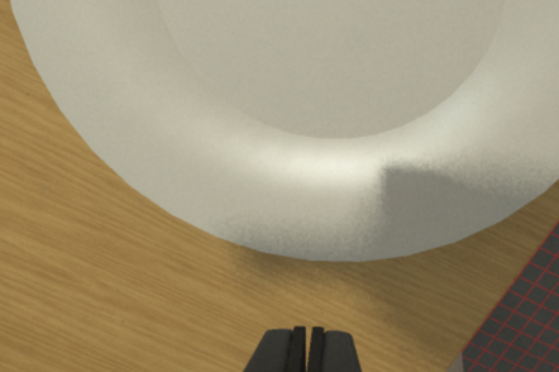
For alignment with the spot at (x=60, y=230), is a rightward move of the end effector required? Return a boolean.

False

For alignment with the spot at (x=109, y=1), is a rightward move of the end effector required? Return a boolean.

False

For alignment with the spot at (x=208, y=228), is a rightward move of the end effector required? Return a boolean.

False

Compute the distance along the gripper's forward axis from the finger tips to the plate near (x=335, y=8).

4.4 in.

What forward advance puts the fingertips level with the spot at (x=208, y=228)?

4.1 in.

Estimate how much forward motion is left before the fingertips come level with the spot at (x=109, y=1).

4.3 in.

